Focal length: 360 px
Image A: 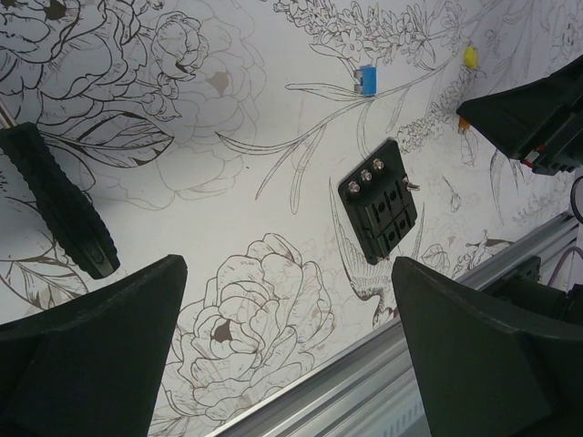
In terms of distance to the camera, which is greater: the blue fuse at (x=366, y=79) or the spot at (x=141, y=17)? The blue fuse at (x=366, y=79), I'd say.
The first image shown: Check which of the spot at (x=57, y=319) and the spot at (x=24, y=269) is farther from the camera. The spot at (x=24, y=269) is the farther one.
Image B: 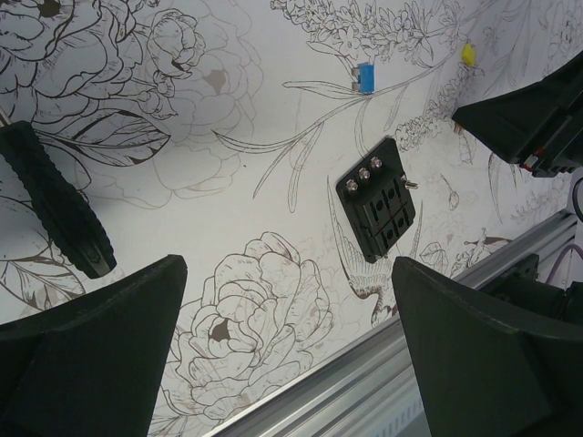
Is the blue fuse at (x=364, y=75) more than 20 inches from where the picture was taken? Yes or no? No.
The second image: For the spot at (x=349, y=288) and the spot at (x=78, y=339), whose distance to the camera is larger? The spot at (x=349, y=288) lies farther out.
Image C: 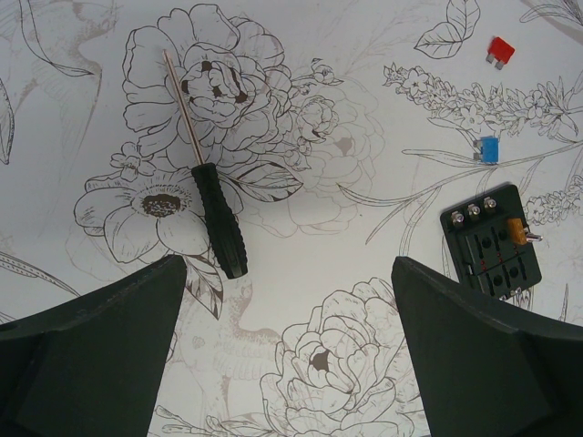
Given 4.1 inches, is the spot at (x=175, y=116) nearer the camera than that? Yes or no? No.
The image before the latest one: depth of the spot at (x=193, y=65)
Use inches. The spot at (x=193, y=65) sits about 7.3 inches away.
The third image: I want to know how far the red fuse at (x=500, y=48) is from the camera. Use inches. Approximately 10.7 inches.
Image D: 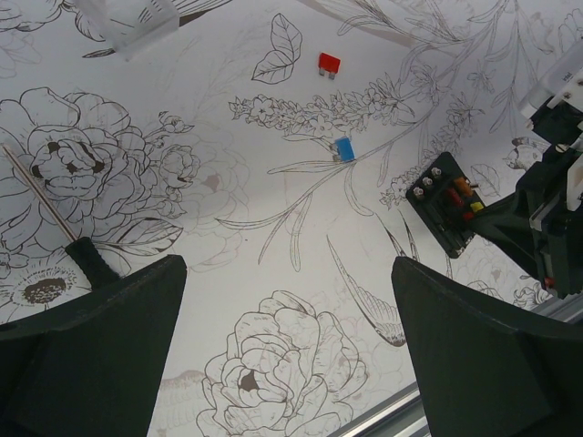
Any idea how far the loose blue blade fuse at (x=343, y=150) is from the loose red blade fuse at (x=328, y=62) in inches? Looks like 3.1 inches.
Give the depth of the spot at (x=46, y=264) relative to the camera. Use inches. Maybe 8.9 inches.
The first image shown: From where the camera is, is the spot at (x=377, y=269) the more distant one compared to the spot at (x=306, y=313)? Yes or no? Yes.
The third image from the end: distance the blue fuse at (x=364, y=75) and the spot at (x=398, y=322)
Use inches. Roughly 9.6 inches in a straight line.
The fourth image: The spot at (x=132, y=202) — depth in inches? Close to 9.7 inches.
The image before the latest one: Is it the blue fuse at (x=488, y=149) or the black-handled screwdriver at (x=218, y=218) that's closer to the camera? The black-handled screwdriver.
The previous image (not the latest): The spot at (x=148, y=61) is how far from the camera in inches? It's about 8.6 inches away.
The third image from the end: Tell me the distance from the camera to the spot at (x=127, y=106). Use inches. Roughly 6.7 inches.
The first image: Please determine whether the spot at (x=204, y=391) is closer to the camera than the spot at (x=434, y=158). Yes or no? Yes.
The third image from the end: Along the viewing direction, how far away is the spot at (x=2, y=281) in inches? Depth: 6.1 inches.
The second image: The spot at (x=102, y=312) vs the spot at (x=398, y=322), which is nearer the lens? The spot at (x=102, y=312), it seems.
